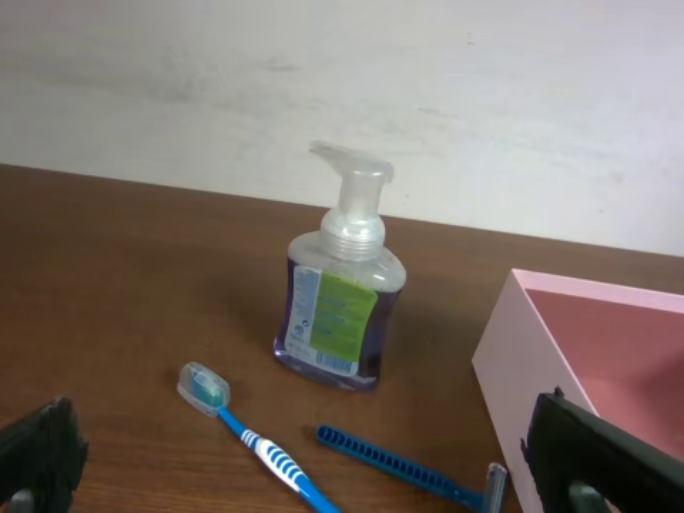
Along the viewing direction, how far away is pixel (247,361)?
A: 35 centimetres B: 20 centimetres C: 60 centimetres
A
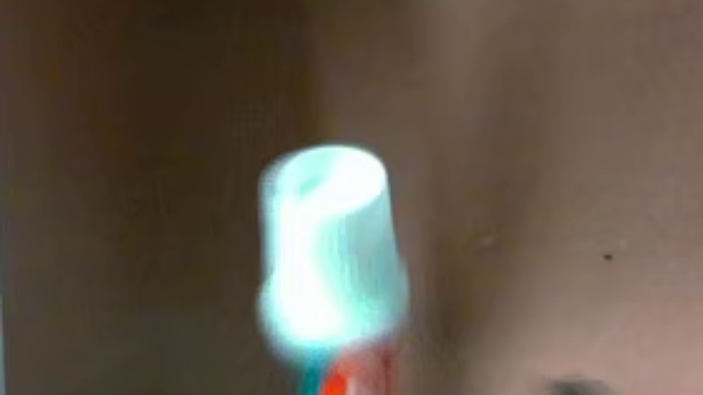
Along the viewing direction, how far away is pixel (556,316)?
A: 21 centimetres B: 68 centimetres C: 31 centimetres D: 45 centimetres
A
